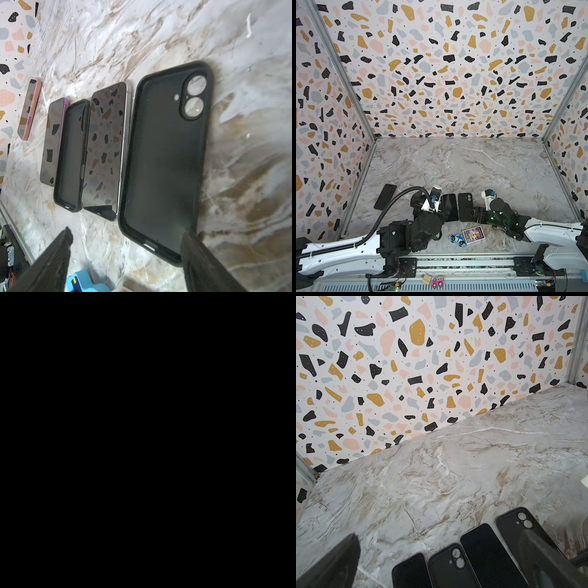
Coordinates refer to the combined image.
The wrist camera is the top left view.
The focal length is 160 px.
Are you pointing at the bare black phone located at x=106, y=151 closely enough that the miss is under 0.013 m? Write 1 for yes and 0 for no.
0
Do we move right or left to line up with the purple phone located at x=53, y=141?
left
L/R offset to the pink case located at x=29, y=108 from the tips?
left 0.240 m
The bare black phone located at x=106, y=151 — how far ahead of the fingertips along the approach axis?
0.111 m
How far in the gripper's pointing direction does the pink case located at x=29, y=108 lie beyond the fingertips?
0.350 m
